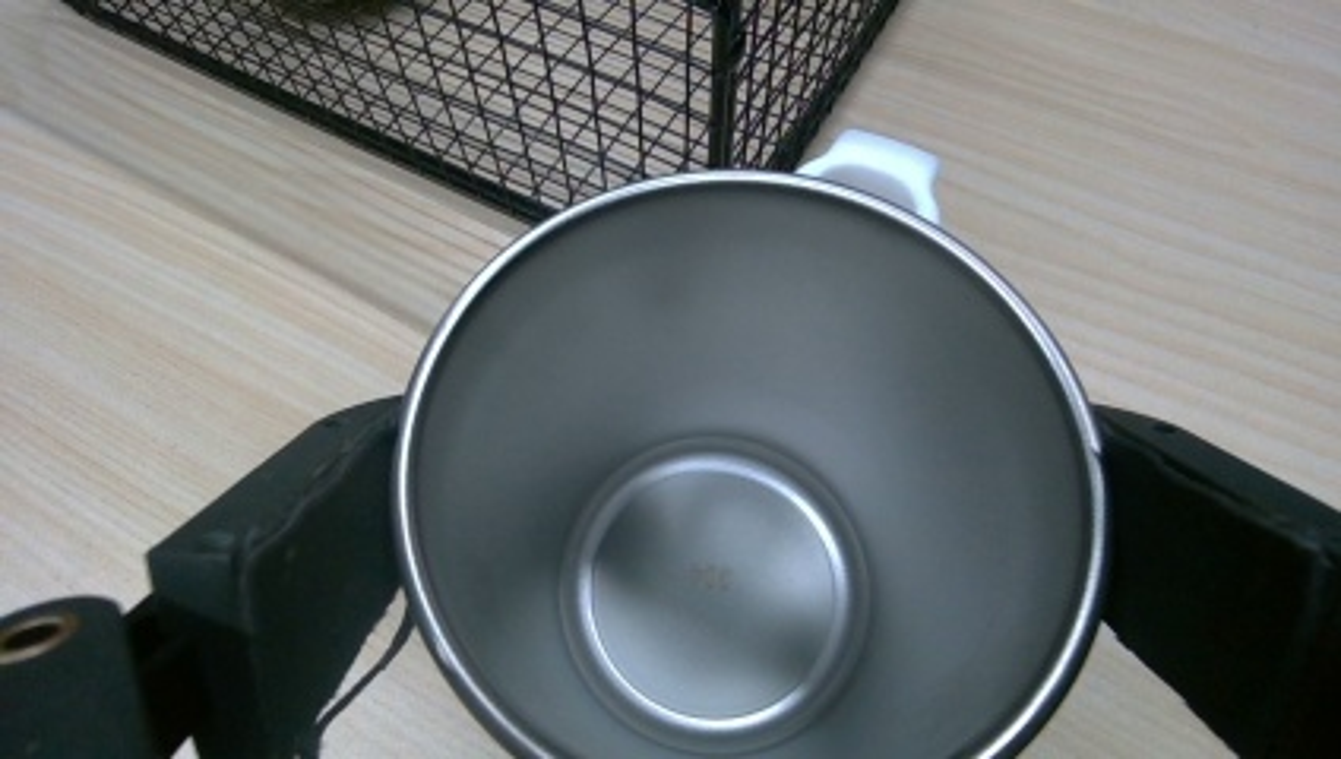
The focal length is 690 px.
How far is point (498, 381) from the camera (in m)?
0.096
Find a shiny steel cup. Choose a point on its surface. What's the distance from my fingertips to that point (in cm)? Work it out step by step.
Where the fingertips would meet: at (723, 419), depth ≈ 11.2 cm
Shiny steel cup: at (751, 485), depth ≈ 12.5 cm
Forward = object depth - fingertip depth = 12.5 - 11.2 = 1.3 cm
Right of the fingertips ≈ 0.6 cm
Down from the fingertips ≈ 1.3 cm
Total distance = √(forward² + right² + down²) = √(1.3² + 0.6² + 1.3²) = 1.9 cm
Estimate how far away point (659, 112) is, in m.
0.252
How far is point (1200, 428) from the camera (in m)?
0.193
